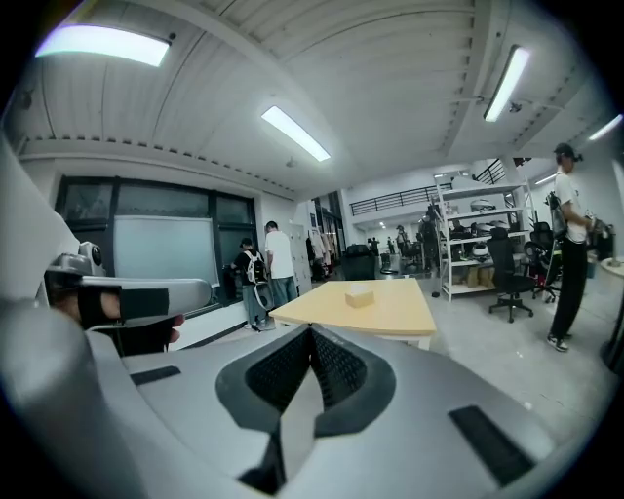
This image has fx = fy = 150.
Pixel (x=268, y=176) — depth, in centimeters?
about 280.2 cm
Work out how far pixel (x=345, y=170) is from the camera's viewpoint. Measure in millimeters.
about 2905 mm
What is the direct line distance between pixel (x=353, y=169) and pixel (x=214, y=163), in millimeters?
about 2658 mm
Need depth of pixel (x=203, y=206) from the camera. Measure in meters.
about 2.239 m
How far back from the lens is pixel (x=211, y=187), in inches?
about 87.6 in
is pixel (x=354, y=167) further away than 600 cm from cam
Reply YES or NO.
NO
